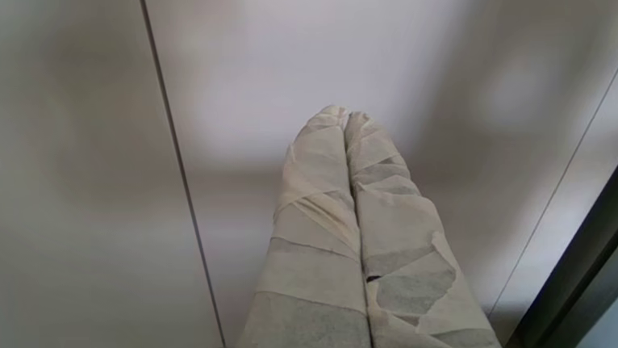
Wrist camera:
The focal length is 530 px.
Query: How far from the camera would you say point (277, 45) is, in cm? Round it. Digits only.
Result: 46
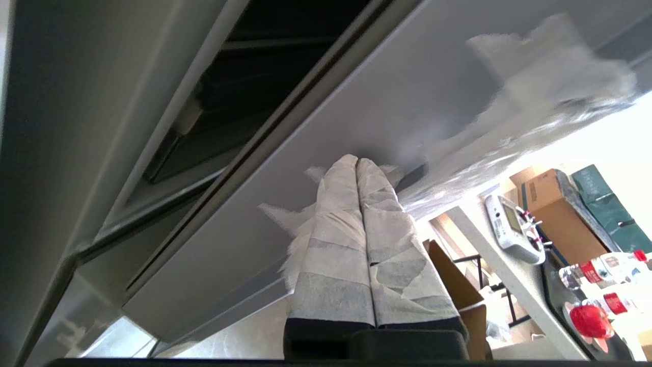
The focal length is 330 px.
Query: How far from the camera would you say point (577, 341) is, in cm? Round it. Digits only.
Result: 76
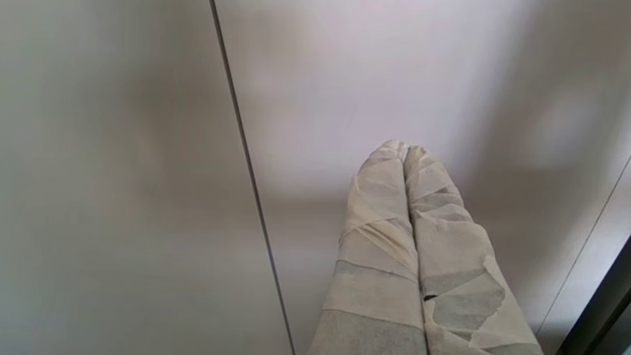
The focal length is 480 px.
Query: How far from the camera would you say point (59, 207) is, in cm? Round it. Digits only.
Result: 59
